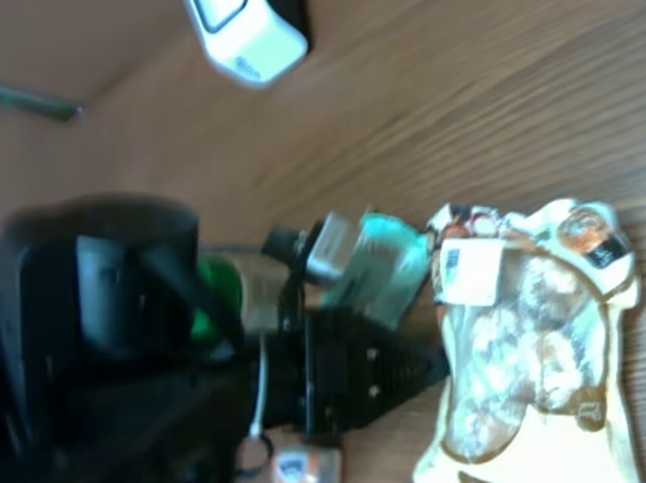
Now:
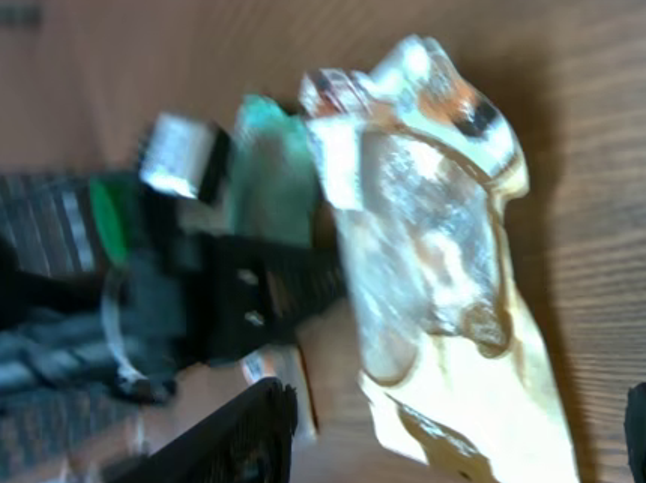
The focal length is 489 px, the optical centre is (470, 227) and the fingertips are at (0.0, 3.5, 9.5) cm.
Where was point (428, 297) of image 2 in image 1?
[538, 380]
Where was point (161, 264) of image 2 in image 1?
[333, 332]
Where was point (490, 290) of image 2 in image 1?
[591, 379]
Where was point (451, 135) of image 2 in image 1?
[580, 262]
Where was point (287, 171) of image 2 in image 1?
[399, 271]
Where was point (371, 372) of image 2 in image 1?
[460, 456]
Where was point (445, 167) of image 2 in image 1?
[573, 283]
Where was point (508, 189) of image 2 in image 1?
[614, 305]
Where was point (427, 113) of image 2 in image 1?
[563, 244]
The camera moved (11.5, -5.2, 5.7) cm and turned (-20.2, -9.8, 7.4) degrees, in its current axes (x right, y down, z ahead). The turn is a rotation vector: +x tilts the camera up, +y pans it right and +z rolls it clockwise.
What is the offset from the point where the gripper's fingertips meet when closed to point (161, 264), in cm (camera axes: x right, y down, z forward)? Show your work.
In image 1: (333, 332)
Lens distortion: small
Without the rotation = (333, 332) rotated by (20.2, 9.8, -7.4) degrees = (425, 168)
Disparity in x = 425 - 161 = 264 px
Pixels from centre = 425 - 470 = -45 px
Depth = (focal length * move right - pixels from centre * move ahead) / disparity = (489 * 11.5 - (-45) * 5.7) / 264 = (5623.5 - (-256.5)) / 264 = 5880 / 264 = 22.3 cm
Right of the camera = (x - centre x) * depth / focal length = (161 - 470) * 22.3 / 489 = -14.1 cm
Down from the camera = (y - centre y) * depth / focal length = (264 - 227) * 22.3 / 489 = 1.7 cm
Offset = (right, down, depth) - fingertips = (-14.1, 1.7, 22.3) - (0.0, 3.5, 9.5) = (-14.1, -1.8, 12.8) cm
Would the fingertips close on that exact spot? no
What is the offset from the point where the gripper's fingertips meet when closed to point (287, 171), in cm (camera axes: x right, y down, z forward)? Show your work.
In image 1: (399, 271)
Lens distortion: small
Without the rotation = (399, 271) rotated by (20.2, 9.8, -7.4) degrees = (478, 100)
Disparity in x = 478 - 287 = 191 px
Pixels from centre = 478 - 470 = 8 px
Depth = (focal length * move right - pixels from centre * move ahead) / disparity = (489 * 11.5 - 8 * 5.7) / 191 = (5623.5 - 45.6) / 191 = 5577.9 / 191 = 29.2 cm
Right of the camera = (x - centre x) * depth / focal length = (287 - 470) * 29.2 / 489 = -10.9 cm
Down from the camera = (y - centre y) * depth / focal length = (171 - 227) * 29.2 / 489 = -3.3 cm
Offset = (right, down, depth) - fingertips = (-10.9, -3.3, 29.2) - (0.0, 3.5, 9.5) = (-10.9, -6.8, 19.7) cm
Would the fingertips close on that exact spot? no
